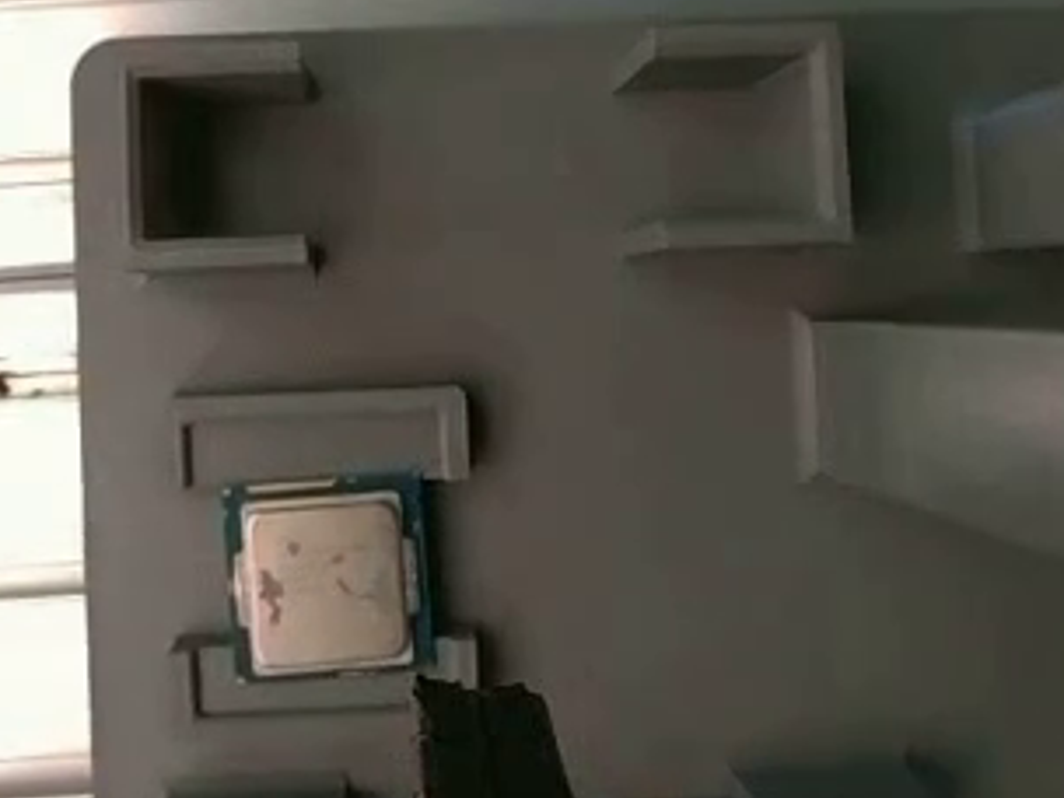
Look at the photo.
Give the depth of the small square cpu near (330, 551) relative to the camera. [cm] Tell me briefly.
25.9 cm, roughly.

What would you say the width of the small square cpu near (330, 551) is, in cm? Tell me briefly.
roughly 3.7 cm

Range to the grey holder block near (306, 432), in cm? Tell me briefly.
Maybe 26.4 cm.

Find the distance between the grey holder block near (306, 432) and the small square cpu near (330, 551). [cm] Answer in a sentence.
My estimate is 2.3 cm.

